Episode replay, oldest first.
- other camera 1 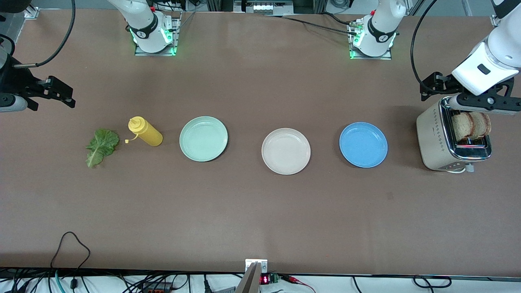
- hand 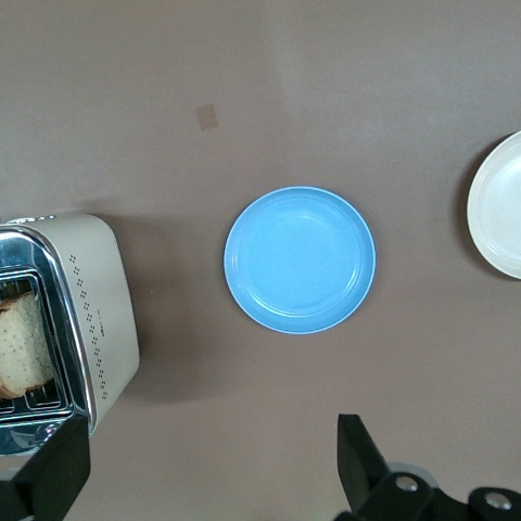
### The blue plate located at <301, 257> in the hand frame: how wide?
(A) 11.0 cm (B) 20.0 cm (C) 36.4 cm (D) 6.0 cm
B

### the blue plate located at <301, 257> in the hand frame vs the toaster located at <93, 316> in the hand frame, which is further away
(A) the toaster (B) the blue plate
B

